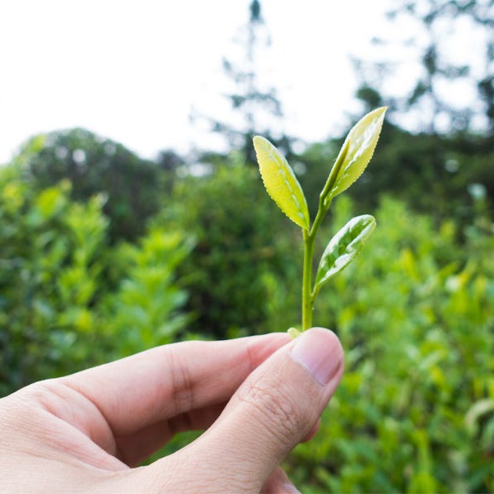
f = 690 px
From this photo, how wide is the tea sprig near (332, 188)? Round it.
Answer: about 0.03 m
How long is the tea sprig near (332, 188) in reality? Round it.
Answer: about 0.07 m
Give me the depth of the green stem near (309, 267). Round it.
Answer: about 0.20 m
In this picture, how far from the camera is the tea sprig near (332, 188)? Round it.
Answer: about 0.20 m
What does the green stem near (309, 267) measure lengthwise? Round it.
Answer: about 0.04 m
